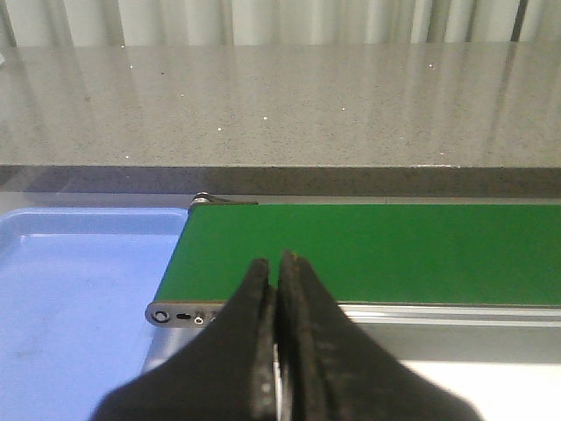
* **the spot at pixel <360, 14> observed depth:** 1056 millimeters.
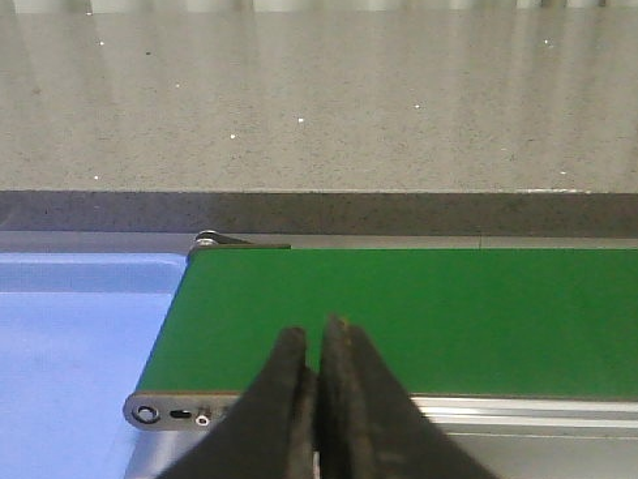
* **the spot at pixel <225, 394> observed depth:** 365 millimeters.
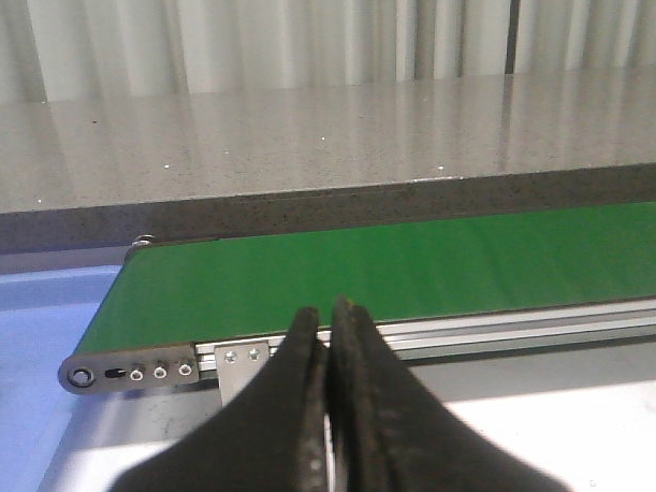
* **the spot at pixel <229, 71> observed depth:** 1096 millimeters.
